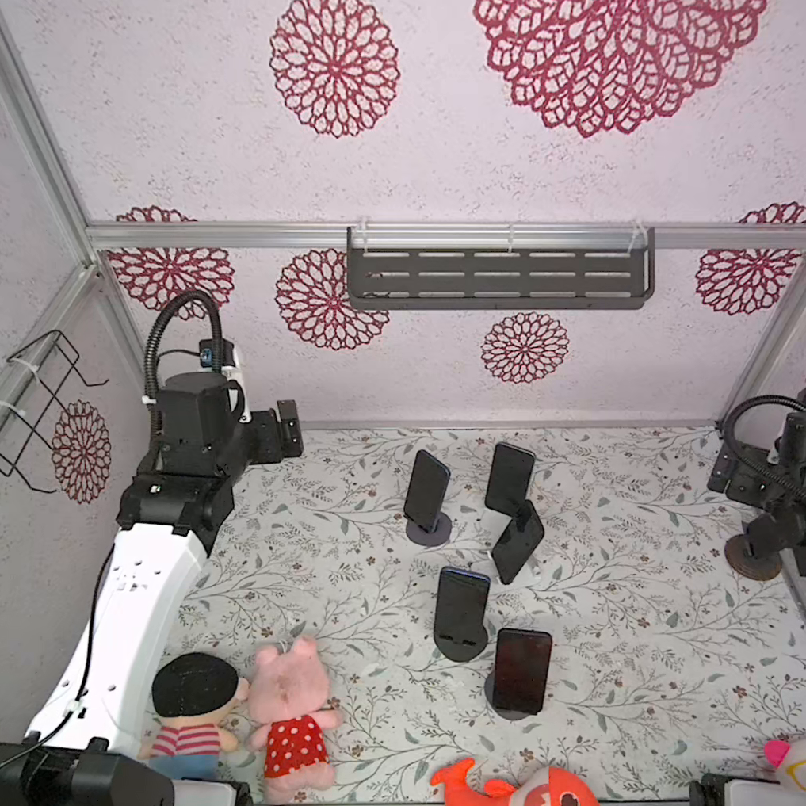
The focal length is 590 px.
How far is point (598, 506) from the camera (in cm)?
111.1
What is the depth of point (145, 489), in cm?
52.3
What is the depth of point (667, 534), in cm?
107.1
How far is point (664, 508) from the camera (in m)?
1.111
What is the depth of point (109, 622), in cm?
44.9
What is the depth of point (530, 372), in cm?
120.0
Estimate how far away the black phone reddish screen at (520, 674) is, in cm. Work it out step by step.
Real size: about 7.9 cm
Opposite edges: (492, 668), (549, 681)
Size in the image = sqrt((549 - 492)^2 + (681 - 668)^2) = 58 px
Depth = focal length * real size / size in the image = 590 * 7.9 / 58 = 80.4 cm
